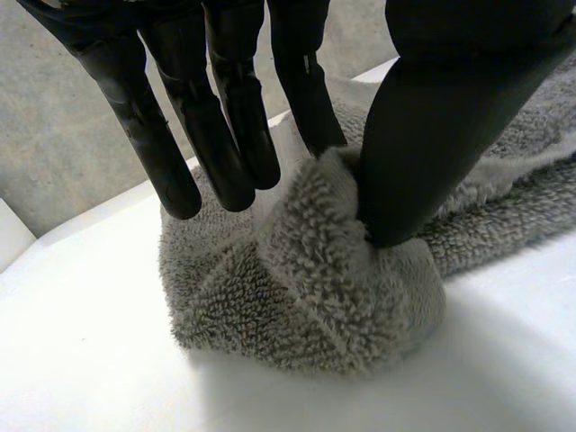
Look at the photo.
> which is nearer, pixel (53, 247) or pixel (71, 64)
[A] pixel (53, 247) [B] pixel (71, 64)
A
> Say the depth of pixel (2, 249).
[A] 35.3 centimeters [B] 49.4 centimeters [C] 25.2 centimeters
B
> Pixel (349, 69) is how far from the camera?
[A] 62.7 centimeters [B] 32.4 centimeters [C] 16.7 centimeters [D] 121.6 centimeters
A
> which is deeper pixel (77, 188) or pixel (29, 45)
[A] pixel (29, 45) [B] pixel (77, 188)
B
> What's the depth of pixel (88, 140) in this frame?
[A] 56.4 centimeters [B] 27.6 centimeters [C] 115.2 centimeters
A
> How far apart are pixel (2, 249) and pixel (29, 45) in real space, point to point?
[A] 29.5 centimeters [B] 16.0 centimeters
A
